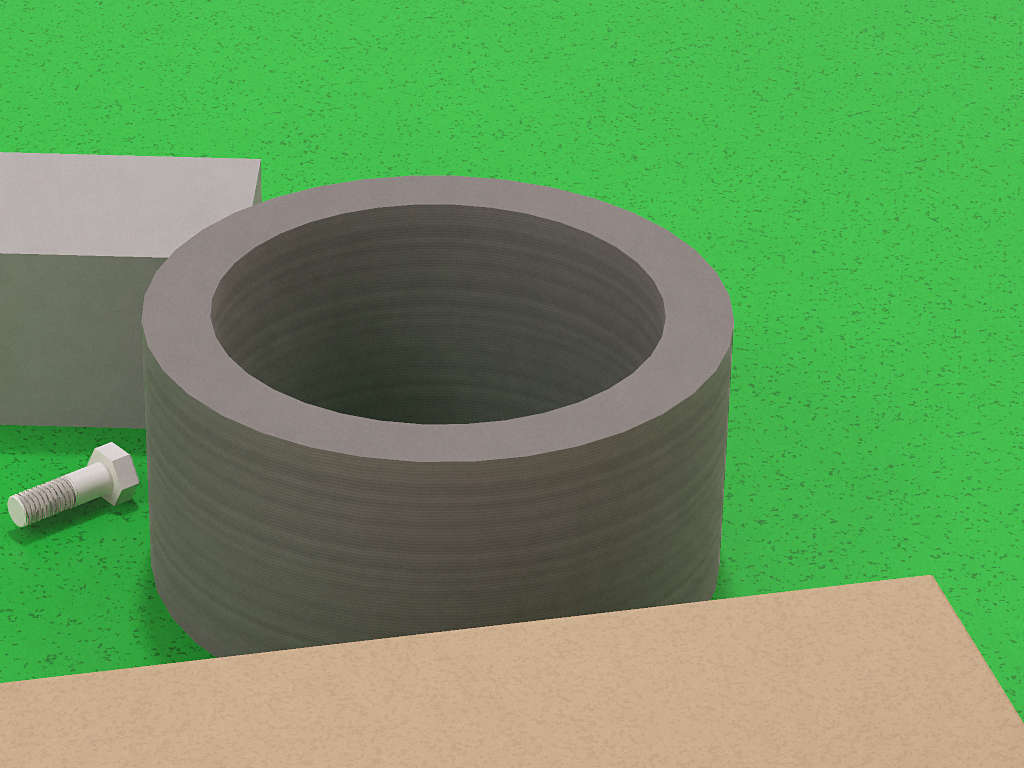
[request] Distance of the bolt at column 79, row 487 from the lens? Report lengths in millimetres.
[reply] Approx. 604 millimeters.
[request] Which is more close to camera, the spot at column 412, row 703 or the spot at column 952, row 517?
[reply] The spot at column 412, row 703.
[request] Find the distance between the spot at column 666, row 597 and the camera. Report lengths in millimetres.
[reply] Approx. 569 millimeters.
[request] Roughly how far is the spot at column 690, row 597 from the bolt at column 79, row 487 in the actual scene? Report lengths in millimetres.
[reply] Approx. 110 millimeters.
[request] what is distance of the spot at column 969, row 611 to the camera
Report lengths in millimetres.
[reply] Approx. 588 millimeters.
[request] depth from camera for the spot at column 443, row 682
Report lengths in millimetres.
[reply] Approx. 504 millimeters.
